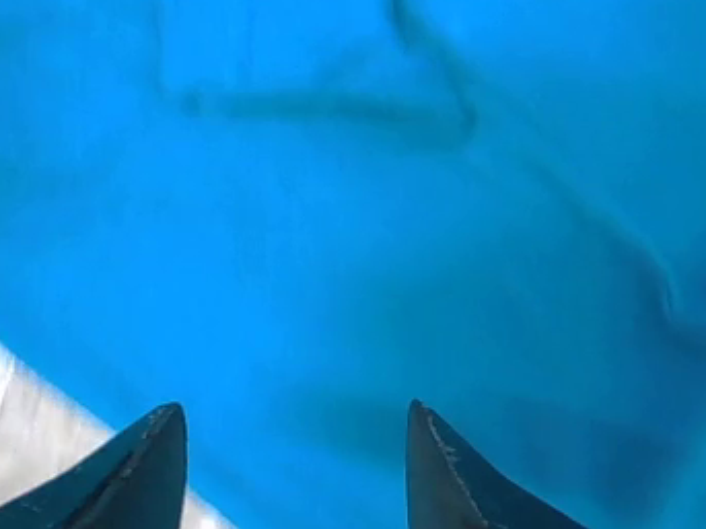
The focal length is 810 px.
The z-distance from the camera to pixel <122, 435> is thirteen centimetres.
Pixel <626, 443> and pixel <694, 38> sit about ten centimetres from each other.
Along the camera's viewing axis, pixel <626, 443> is twenty-two centimetres out.
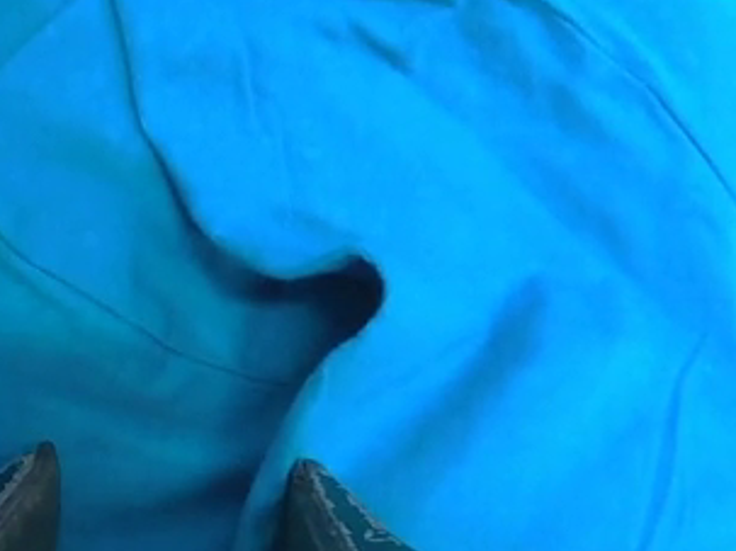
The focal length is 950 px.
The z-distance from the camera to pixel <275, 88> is seventeen centimetres.
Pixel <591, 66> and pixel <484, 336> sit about six centimetres from each other.
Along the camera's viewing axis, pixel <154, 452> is fifteen centimetres out.
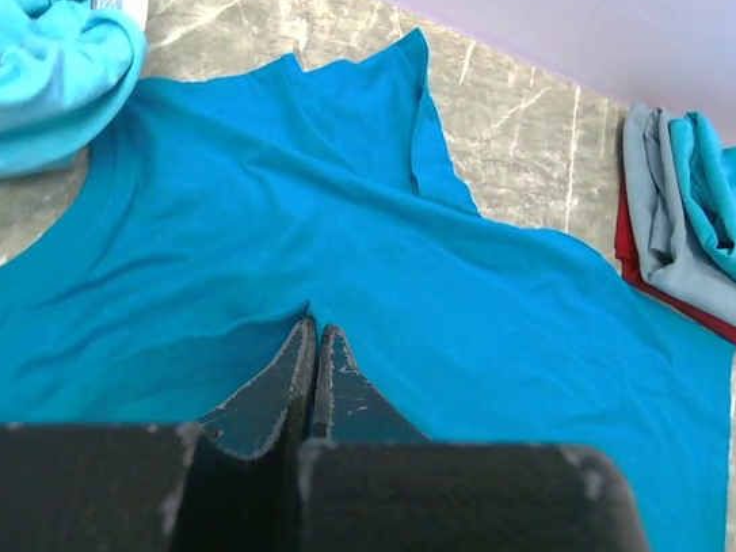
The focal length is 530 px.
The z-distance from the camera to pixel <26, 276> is twenty-eight centimetres.
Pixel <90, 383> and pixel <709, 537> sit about fifty-four centimetres from each other.
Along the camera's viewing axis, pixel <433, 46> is fifty centimetres out.
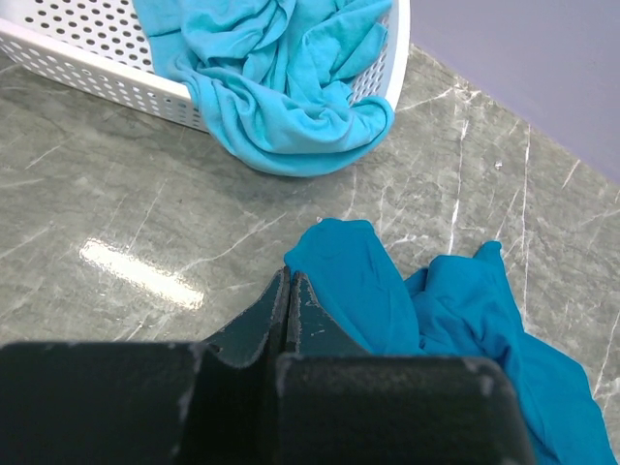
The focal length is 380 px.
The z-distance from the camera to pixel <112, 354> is three centimetres.
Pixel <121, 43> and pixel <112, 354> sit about thirty-eight centimetres from each other.
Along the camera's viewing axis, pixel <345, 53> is thirty-seven centimetres out.
